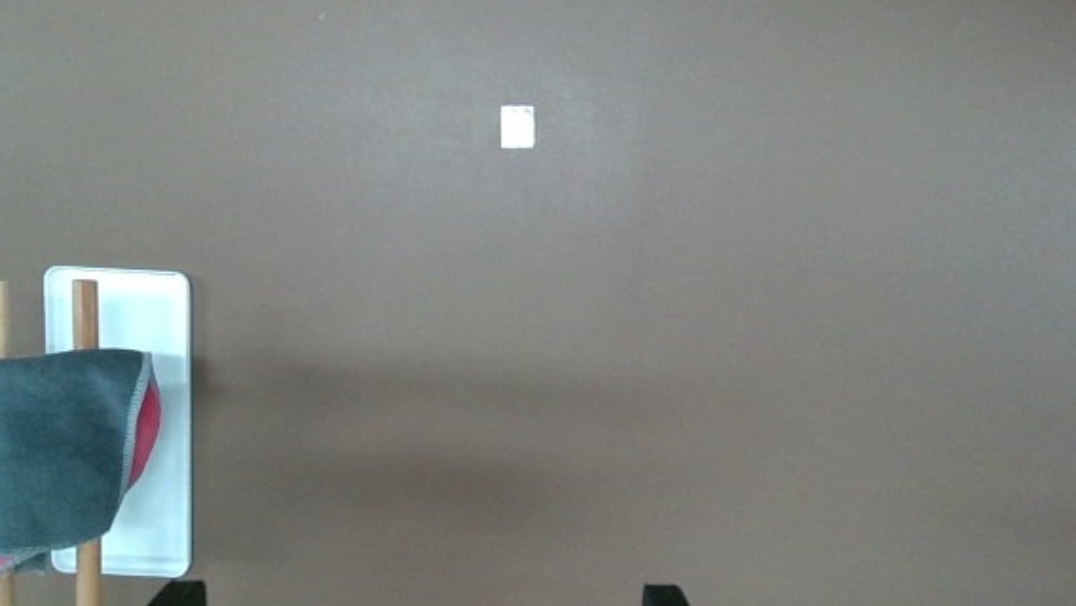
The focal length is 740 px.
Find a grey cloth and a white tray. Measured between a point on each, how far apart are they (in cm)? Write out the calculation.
Grey cloth: pixel (44, 420), depth ≈ 43.4 cm
White tray: pixel (141, 303), depth ≈ 54.8 cm
Difference across the image ≈ 7.3 cm
Depth difference = 54.8 - 43.4 = 11.4 cm
Total distance = sqrt(difference across the image^2 + depth difference^2) = sqrt(7.3^2 + 11.4^2) = 13.5 cm
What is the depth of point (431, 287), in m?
0.554
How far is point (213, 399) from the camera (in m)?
0.562
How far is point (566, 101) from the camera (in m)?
0.538
